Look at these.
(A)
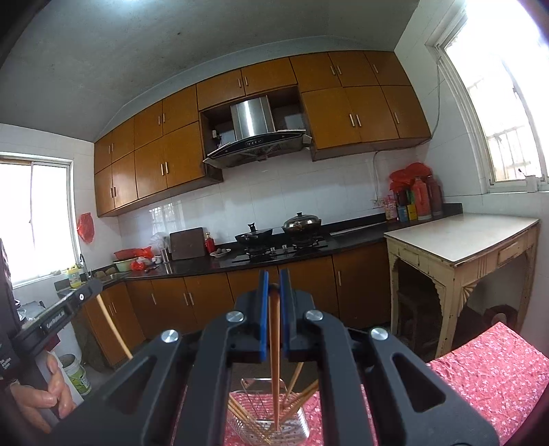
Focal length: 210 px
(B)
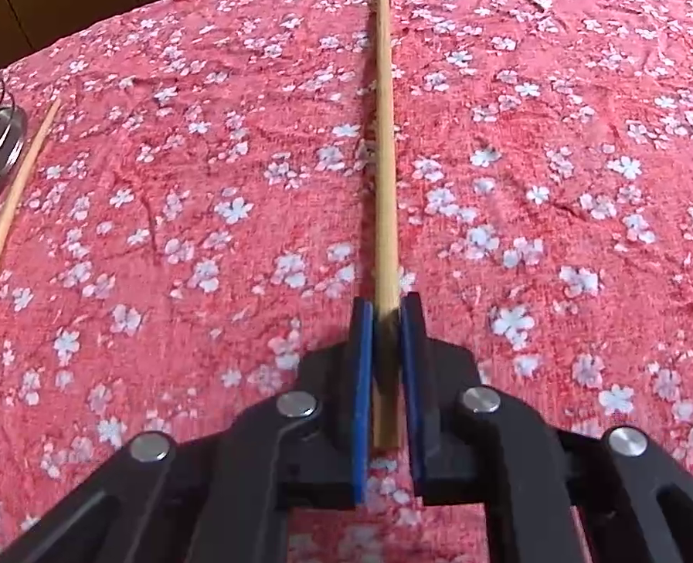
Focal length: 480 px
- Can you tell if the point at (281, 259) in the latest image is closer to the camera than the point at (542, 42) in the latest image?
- yep
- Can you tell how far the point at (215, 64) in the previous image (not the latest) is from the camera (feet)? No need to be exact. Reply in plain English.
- 5ft or so.
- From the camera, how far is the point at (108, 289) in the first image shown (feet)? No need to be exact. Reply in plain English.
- Close to 5ft.
